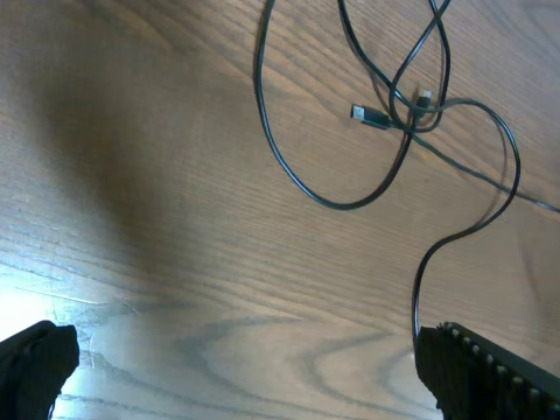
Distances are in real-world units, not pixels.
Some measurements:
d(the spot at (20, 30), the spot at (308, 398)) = 14.2 inches
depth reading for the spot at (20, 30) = 8.9 inches
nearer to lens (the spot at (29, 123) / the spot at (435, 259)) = the spot at (29, 123)
